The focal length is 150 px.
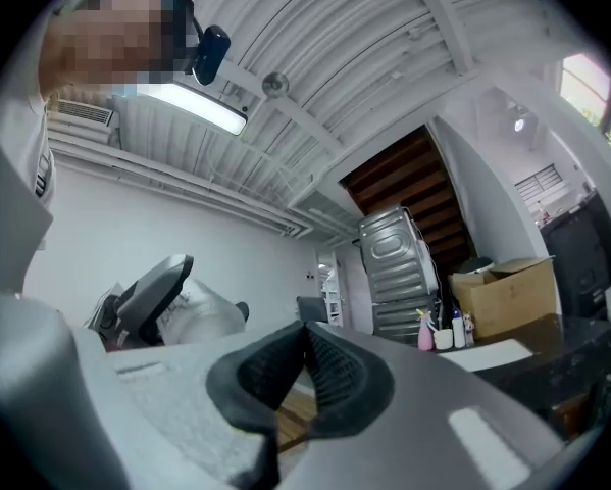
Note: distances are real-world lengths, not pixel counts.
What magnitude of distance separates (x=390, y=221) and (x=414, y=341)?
102.5cm

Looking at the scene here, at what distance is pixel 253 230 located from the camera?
8.060 ft

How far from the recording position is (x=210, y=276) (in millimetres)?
1750

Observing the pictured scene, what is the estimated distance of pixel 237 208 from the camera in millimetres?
2283

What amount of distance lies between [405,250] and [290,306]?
1862mm

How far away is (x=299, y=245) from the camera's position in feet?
9.94

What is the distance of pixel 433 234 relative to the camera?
6.558 feet

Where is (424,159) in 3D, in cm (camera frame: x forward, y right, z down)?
(147.7, 146.8, -105.2)

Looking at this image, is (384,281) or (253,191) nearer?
(384,281)

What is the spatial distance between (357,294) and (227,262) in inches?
115.79

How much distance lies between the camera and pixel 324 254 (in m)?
3.47

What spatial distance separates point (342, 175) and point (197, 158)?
1.91 m

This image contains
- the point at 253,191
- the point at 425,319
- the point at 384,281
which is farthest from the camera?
the point at 253,191

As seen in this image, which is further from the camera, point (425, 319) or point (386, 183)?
point (386, 183)

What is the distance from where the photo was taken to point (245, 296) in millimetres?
1952

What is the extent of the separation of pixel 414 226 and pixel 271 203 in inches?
85.36

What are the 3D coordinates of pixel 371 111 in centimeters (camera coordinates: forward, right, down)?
(127.8, 71.1, -143.3)

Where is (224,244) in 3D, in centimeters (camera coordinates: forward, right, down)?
(203.5, -113.9, -0.8)

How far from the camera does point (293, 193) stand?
92.60 inches

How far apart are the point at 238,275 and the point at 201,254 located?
557 millimetres

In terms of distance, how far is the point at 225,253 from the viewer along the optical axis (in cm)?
199.8

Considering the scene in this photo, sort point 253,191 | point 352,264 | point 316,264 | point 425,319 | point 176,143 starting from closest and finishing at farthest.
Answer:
point 425,319 → point 176,143 → point 253,191 → point 316,264 → point 352,264

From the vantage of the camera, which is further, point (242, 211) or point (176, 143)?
point (242, 211)
